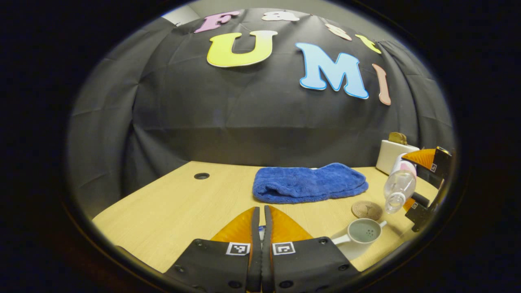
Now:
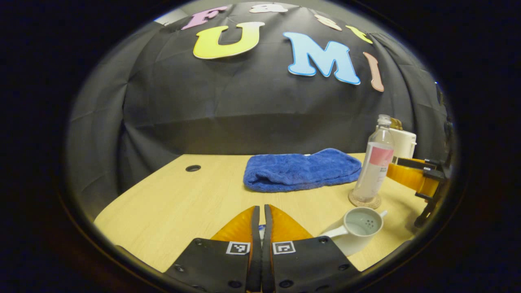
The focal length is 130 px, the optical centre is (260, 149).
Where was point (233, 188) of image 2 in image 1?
[242, 198]
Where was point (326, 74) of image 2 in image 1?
[336, 88]
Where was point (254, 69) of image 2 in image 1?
[266, 81]
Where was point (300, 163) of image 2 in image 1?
[307, 177]
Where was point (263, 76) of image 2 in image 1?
[276, 88]
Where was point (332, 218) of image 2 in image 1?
[336, 228]
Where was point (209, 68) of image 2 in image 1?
[222, 76]
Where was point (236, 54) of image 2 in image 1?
[250, 64]
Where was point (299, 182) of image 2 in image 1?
[306, 195]
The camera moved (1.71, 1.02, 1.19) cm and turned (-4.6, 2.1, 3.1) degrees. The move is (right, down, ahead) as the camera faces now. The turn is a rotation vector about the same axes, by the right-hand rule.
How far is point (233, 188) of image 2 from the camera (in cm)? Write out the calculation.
In image 1: (242, 198)
Lens distortion: too large to triangulate
Depth by eye ~ 31.3 cm
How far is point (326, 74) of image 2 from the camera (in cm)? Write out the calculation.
In image 1: (336, 88)
Lens distortion: too large to triangulate
Depth by eye ~ 44.1 cm
